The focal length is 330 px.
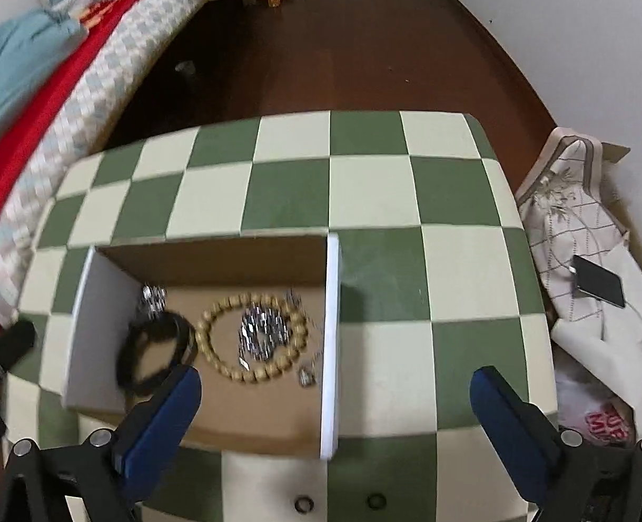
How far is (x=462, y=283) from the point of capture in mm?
228

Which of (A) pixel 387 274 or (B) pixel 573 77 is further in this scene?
(B) pixel 573 77

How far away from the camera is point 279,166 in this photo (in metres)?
0.292

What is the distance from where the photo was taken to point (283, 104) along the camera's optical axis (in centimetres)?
99.3

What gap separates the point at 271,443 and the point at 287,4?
6.782 ft

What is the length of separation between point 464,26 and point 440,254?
1705mm

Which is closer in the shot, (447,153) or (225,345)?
(225,345)

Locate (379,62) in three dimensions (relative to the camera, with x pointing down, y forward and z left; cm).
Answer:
(-77.0, 107.3, -21.8)

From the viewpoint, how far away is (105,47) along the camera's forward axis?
1.644 feet

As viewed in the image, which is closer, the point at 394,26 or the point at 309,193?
the point at 309,193

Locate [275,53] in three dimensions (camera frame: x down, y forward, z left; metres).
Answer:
(-0.874, 1.162, 0.199)

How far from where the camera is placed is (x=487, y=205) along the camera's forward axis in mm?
256

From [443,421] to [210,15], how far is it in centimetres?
225.6

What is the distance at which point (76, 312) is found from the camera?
0.562 feet

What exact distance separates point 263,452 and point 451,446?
0.415ft

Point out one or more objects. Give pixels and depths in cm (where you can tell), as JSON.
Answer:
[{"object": "bag", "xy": [568, 212], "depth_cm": 50.2}, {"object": "silver chain", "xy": [260, 331]}, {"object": "wooden bead bracelet", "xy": [221, 354]}, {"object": "black band", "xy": [147, 346]}, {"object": "open cardboard box", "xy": [210, 254], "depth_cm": 20.1}]

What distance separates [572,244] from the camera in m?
0.470

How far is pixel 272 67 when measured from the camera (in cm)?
110.9
